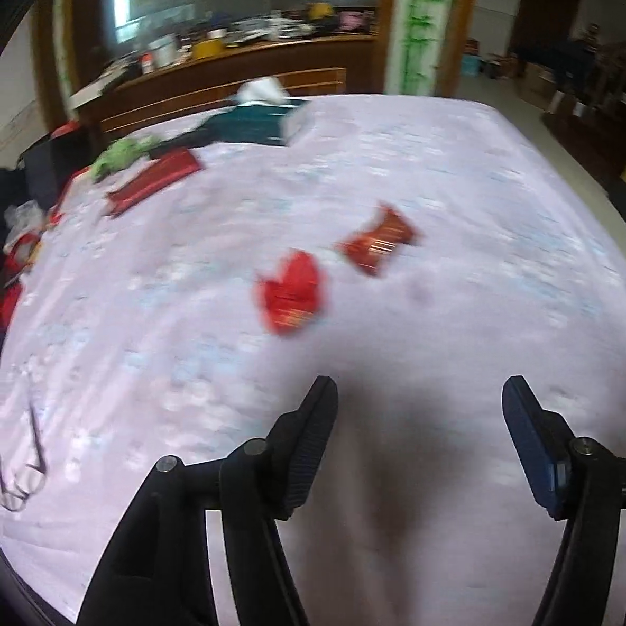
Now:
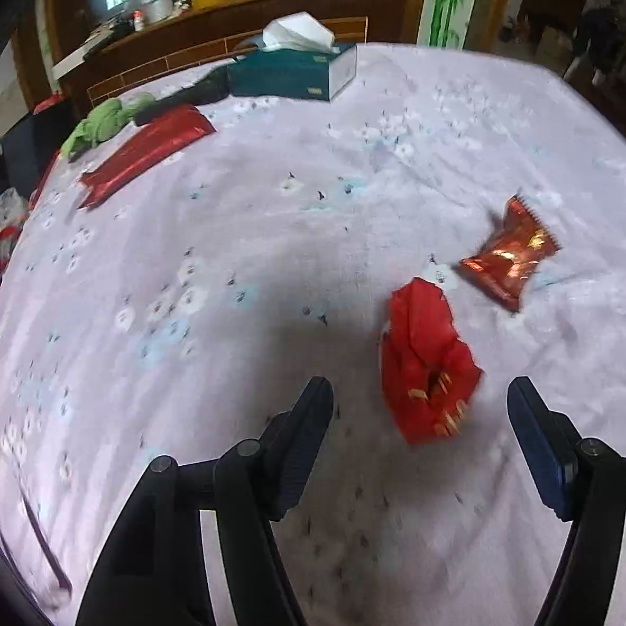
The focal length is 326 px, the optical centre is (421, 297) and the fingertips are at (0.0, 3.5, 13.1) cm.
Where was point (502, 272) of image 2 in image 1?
[364, 252]
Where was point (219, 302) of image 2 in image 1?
[194, 272]
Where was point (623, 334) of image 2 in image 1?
[477, 299]
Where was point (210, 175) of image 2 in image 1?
[197, 198]
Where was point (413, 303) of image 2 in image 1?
[289, 263]
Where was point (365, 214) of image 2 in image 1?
[290, 221]
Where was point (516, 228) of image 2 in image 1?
[382, 223]
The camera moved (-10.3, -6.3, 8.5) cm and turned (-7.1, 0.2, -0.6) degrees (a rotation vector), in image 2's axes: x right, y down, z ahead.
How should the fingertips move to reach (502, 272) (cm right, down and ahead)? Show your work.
Same point in image 1: (364, 252)
Lens distortion: small
Without the rotation = (364, 252) rotated by (7.1, -0.2, 0.6) degrees = (362, 209)
Disparity in x = 362 - 502 = -140 px
Pixels from centre = 362 - 421 = -59 px
Depth = (focal length · move right - pixels from centre · move ahead) / disparity = (326 · (-10.3) - (-59) · 8.5) / (-140) = (-3357.8 - (-501.5)) / (-140) = -2856.3 / (-140) = 20.4 cm
Right of the camera = (x - centre x) · depth / focal length = (502 - 421) · 20.4 / 326 = 5.1 cm
Down from the camera = (y - centre y) · depth / focal length = (272 - 297) · 20.4 / 326 = -1.6 cm
Offset = (right, down, depth) - fingertips = (5.1, -1.6, 20.4) - (0.0, 3.5, 13.1) = (5.1, -5.1, 7.3) cm
Between the fingers? no
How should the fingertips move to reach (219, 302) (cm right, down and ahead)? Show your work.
Same point in image 1: (194, 272)
Lens distortion: too large to triangulate
Depth ≈ 17.9 cm
Right of the camera ≈ -12.8 cm
Down from the camera ≈ 0.3 cm
Offset = (right, down, depth) - fingertips = (-12.8, 0.3, 17.9) - (0.0, 3.5, 13.1) = (-12.8, -3.2, 4.8) cm
Between the fingers? no
